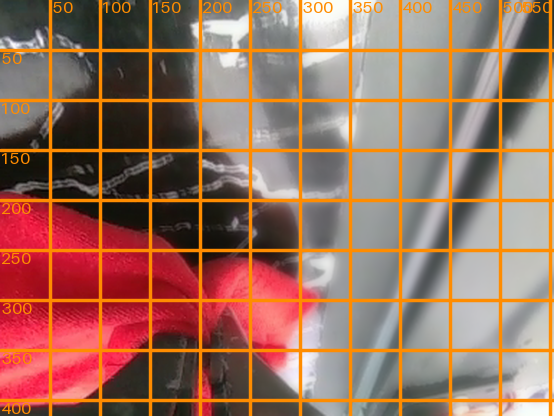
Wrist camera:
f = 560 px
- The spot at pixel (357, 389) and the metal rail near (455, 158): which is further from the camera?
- the spot at pixel (357, 389)
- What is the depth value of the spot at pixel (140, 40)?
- 103 mm
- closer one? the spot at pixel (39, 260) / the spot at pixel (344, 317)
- the spot at pixel (39, 260)
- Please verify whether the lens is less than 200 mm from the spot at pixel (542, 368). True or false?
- false
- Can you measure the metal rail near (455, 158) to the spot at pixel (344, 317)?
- 97 mm
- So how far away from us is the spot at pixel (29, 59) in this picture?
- 100 mm
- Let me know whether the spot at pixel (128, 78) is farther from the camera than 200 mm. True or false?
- false
